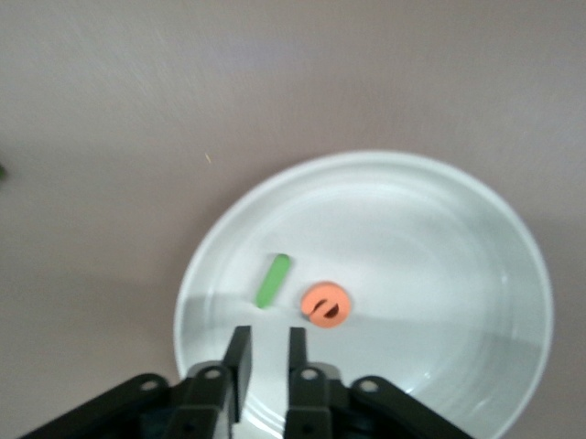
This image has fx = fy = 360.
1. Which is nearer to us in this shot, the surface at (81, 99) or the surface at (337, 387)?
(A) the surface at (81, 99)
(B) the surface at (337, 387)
B
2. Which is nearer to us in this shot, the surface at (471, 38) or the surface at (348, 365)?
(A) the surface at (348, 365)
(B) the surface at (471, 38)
B
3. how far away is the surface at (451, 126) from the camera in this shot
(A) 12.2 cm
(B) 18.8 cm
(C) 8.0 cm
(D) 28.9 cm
B
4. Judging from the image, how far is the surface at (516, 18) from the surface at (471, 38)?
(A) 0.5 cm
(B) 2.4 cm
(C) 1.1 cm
B
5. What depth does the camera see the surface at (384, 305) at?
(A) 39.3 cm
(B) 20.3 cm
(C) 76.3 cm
B
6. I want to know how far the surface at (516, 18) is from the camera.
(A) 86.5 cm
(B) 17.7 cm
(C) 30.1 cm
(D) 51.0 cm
B
